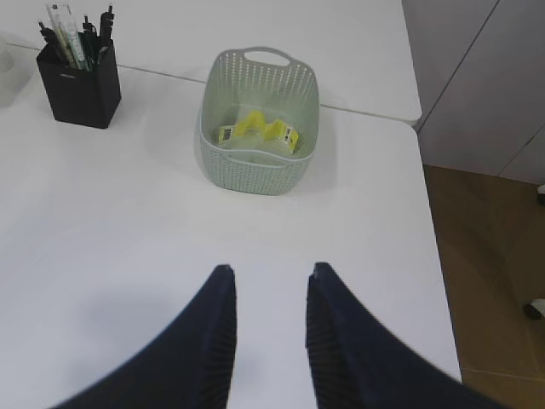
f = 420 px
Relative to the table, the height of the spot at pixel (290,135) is 26 mm.
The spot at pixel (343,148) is 0 mm above the table.
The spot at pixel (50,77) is 77 mm above the table.
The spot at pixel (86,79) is 85 mm above the table.
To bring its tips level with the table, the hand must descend 346 mm.
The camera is 456 mm above the table.
